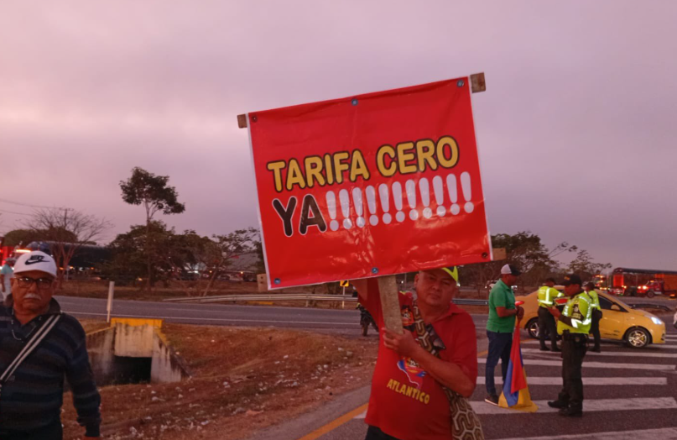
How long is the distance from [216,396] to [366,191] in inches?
254

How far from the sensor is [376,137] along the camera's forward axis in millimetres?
3166

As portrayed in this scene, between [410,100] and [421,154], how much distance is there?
0.30 meters

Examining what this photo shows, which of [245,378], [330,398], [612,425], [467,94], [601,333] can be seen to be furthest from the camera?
[601,333]

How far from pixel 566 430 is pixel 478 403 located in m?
1.52

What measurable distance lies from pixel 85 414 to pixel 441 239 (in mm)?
2244

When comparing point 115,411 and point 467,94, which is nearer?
point 467,94

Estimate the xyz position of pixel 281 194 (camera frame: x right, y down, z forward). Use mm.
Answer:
(-311, -140, 3219)

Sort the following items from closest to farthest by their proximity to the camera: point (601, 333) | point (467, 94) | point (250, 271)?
point (467, 94) < point (601, 333) < point (250, 271)

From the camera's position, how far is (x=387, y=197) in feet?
10.3

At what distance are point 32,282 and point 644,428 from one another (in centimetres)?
691

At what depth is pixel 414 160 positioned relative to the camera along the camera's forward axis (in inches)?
123

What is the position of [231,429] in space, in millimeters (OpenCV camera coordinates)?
(-1229, 2396, 6754)

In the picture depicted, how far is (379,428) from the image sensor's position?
3148 mm

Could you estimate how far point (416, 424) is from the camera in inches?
119

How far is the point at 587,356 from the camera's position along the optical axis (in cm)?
1366

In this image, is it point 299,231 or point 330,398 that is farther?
point 330,398

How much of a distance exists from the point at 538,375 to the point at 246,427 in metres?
6.12

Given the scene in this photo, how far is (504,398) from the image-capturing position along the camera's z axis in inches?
313

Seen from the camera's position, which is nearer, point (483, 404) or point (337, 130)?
point (337, 130)

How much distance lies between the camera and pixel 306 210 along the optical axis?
321 centimetres

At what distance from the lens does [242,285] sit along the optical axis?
5278 centimetres

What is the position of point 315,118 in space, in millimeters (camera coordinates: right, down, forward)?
(-123, -549, 3207)
